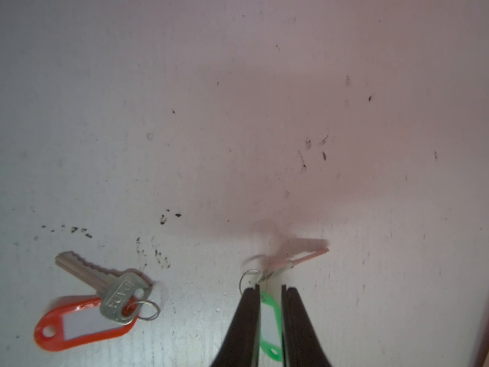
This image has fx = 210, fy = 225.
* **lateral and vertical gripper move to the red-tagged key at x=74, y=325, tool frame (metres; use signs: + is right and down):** (-0.116, 0.033)
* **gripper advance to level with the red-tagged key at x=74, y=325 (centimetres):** 0.8
